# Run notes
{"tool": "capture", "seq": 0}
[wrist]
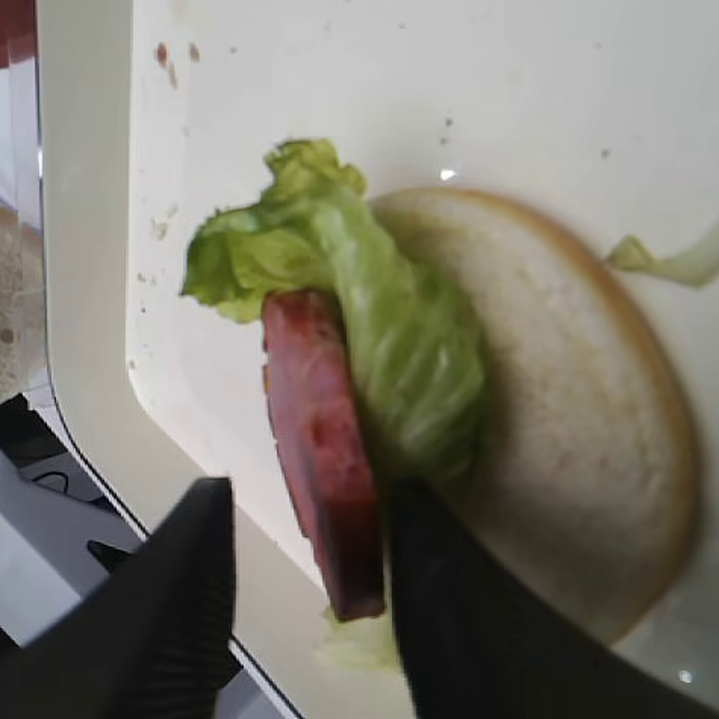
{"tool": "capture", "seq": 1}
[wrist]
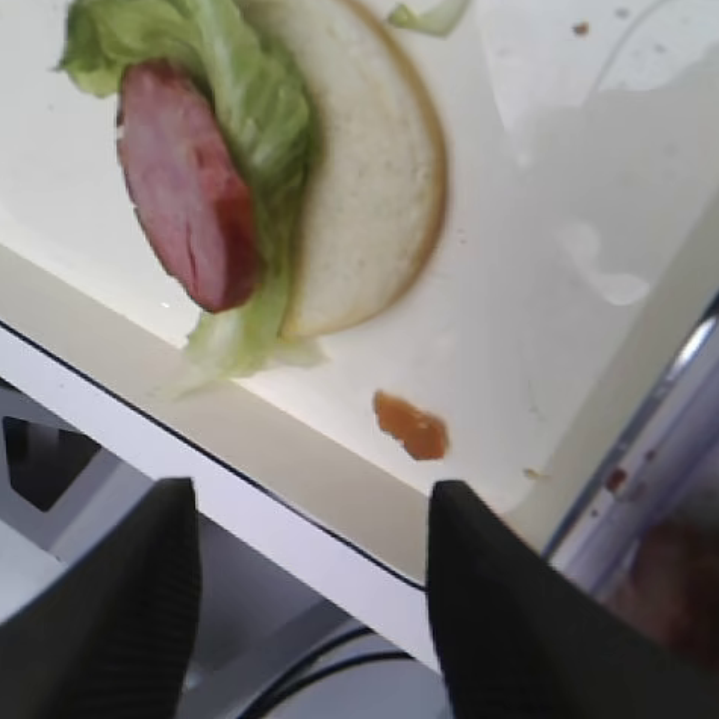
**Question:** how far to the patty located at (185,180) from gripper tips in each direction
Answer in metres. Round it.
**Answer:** Estimate: 0.03 meters left, 0.05 meters up and 0.07 meters forward.

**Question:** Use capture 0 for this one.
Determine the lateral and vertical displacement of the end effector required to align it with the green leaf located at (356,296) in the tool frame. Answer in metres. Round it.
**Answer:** Approximately 0.01 meters right and 0.04 meters up.

